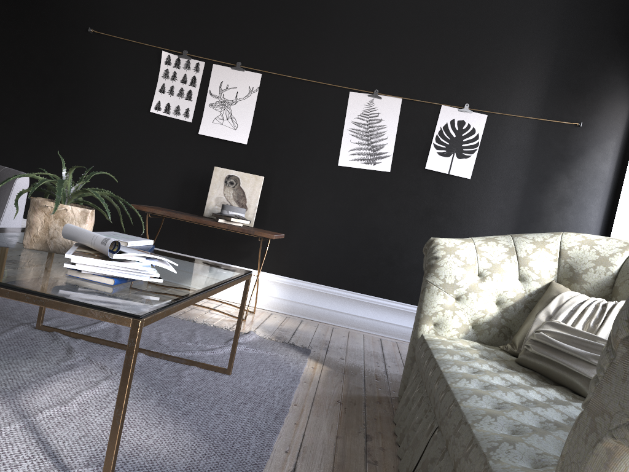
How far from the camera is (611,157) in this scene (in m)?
4.66

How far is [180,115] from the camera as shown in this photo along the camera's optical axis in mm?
4960

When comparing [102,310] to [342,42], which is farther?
[342,42]

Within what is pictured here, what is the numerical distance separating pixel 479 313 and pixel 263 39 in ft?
10.6

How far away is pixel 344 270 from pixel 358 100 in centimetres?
151

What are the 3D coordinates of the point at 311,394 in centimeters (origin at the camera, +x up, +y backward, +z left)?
(-77, -285, 2)

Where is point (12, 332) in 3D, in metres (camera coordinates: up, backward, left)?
(-0.44, -2.79, 1.55)

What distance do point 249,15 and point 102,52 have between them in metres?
1.40

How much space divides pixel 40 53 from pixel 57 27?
0.93ft

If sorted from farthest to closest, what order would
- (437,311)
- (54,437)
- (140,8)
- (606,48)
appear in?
(140,8), (606,48), (437,311), (54,437)

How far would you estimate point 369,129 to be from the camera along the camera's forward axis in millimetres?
4822

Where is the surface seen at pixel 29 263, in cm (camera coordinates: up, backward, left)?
(-5, -179, 93)

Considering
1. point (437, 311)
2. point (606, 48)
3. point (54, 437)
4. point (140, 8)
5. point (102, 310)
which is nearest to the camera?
point (102, 310)

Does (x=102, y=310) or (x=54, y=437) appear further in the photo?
(x=54, y=437)

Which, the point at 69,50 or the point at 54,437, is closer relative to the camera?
the point at 54,437

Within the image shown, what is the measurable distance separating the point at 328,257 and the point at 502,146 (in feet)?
5.89

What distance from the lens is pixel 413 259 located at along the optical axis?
4.83 meters

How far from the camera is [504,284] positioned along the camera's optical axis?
2.94 meters

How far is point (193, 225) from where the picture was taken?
196 inches

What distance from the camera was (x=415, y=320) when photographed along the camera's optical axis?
304 cm

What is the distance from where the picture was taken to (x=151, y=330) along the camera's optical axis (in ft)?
11.2

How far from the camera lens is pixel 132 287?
1742 millimetres

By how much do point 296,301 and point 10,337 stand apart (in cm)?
258
